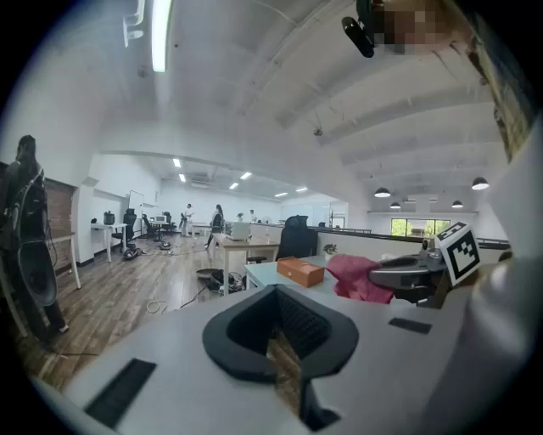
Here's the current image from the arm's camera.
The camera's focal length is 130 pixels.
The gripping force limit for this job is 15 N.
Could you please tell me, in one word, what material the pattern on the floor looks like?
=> Wood
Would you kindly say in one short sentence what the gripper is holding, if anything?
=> The gripper does not appear to be holding anything.
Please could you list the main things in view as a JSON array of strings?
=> ["orange box", "red cloth", "black office chair", "desks", "black-and-white marker", "ceiling lights", "windows", "people"]
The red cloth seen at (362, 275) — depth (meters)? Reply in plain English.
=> About 0.19 m.
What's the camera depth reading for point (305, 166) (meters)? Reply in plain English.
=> Roughly 3.57 m from the viewpoint.
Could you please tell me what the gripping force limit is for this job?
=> The gripping force limit is 15 N.
